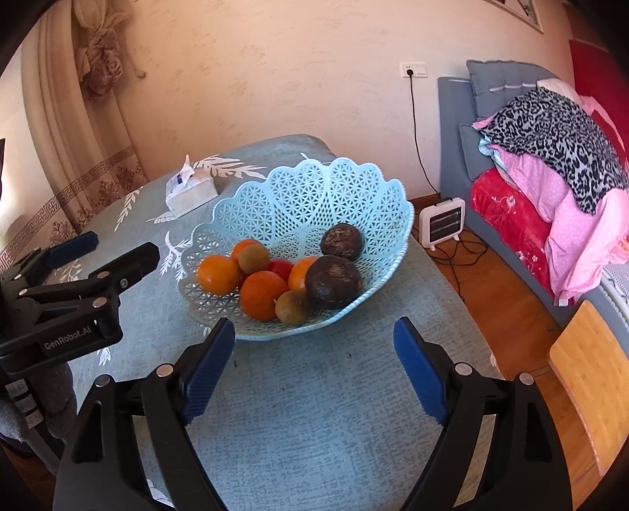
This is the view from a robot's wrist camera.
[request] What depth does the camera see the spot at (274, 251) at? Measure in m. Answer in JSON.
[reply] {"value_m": 0.262}
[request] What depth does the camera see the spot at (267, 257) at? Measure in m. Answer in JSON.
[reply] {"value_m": 0.206}
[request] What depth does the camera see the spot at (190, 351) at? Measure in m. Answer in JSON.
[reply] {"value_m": 0.080}
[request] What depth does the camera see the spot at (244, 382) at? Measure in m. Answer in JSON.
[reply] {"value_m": 0.163}
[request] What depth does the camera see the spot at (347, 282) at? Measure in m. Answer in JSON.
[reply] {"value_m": 0.156}
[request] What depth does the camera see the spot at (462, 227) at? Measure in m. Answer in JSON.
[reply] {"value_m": 1.201}
